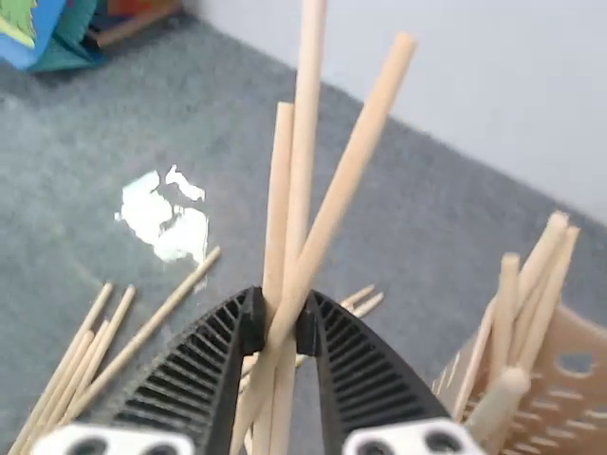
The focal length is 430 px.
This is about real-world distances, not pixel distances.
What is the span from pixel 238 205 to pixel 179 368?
281 mm

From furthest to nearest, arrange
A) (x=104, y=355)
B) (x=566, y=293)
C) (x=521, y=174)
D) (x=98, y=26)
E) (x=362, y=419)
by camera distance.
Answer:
(x=98, y=26) > (x=521, y=174) > (x=566, y=293) > (x=104, y=355) > (x=362, y=419)

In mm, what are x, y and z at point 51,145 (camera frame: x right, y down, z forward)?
(-238, -75, 390)

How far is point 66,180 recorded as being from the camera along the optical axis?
368mm

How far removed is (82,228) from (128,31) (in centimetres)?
27.8

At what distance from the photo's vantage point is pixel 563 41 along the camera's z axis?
31.4cm

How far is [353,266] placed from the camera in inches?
13.32

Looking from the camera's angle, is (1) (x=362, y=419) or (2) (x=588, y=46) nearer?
(1) (x=362, y=419)

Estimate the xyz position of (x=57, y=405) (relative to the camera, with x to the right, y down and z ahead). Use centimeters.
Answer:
(-15.6, 10.8, 26.1)

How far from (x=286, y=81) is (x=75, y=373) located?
1.128ft

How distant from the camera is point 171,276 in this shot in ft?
1.06

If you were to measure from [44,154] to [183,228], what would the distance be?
154 millimetres

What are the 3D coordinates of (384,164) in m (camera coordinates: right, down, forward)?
(0.068, -0.061, 0.407)

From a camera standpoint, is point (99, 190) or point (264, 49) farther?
point (264, 49)

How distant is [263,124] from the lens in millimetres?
428

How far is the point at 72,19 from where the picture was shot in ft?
1.40

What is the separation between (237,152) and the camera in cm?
40.2

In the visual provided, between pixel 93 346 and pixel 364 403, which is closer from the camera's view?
pixel 364 403

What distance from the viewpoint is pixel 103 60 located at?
0.47 meters

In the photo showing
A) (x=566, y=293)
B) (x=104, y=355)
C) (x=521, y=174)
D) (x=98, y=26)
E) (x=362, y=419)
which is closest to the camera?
(x=362, y=419)

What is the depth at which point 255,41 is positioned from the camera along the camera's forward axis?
49.9 cm

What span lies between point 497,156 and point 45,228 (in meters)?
0.40

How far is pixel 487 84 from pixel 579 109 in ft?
0.24
